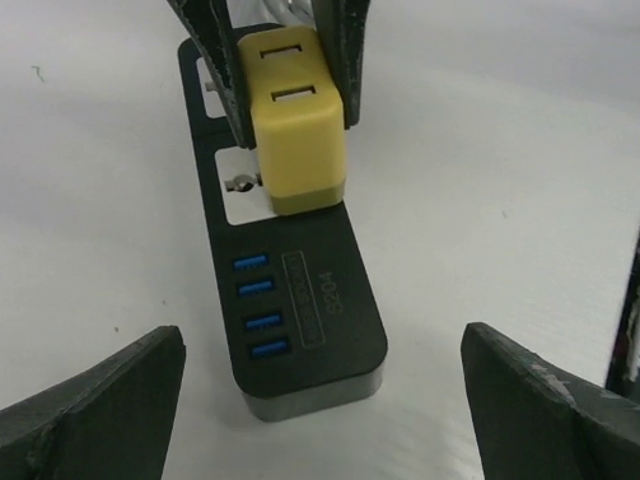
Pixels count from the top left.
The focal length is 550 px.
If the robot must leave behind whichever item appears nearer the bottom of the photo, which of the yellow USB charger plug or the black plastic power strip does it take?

The yellow USB charger plug.

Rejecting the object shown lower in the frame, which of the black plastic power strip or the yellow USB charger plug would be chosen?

The yellow USB charger plug.

